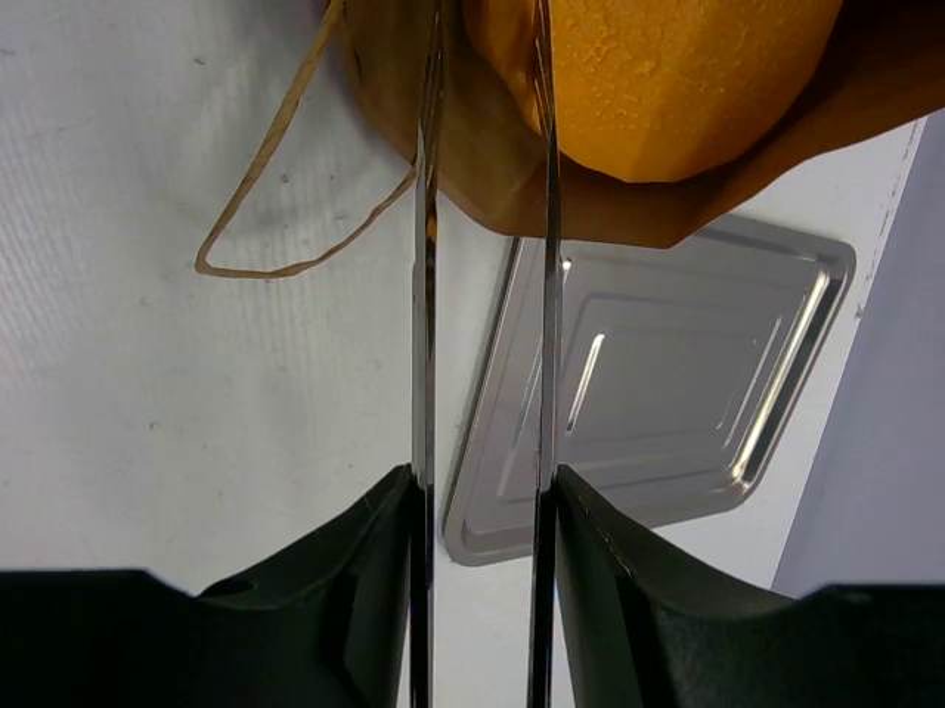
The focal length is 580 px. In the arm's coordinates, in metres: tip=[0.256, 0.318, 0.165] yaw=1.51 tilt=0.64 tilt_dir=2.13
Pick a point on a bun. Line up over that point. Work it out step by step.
Bun: at (665, 74)
Where the gripper would land: (307, 259)
Error right in the image ~ 0.111 m
Error up in the image ~ 0.077 m
Image right, in the arm's axes = (cos(yaw), sin(yaw)) = (cos(1.51), sin(1.51)) = (0.061, 0.998)
Image up, in the arm's axes = (-sin(yaw), cos(yaw)) = (-0.998, 0.061)
Move = error right * image right + error up * image up = 0.111 * (0.061, 0.998) + 0.077 * (-0.998, 0.061) = (-0.070, 0.115) m
New position = tip + move = (0.256, 0.318) + (-0.070, 0.115) = (0.186, 0.433) m
Length of the move = sqrt((-0.070)**2 + 0.115**2) = 0.135 m
Lined up before the move (within 0.02 m)? 0.135 >= 0.02, so no
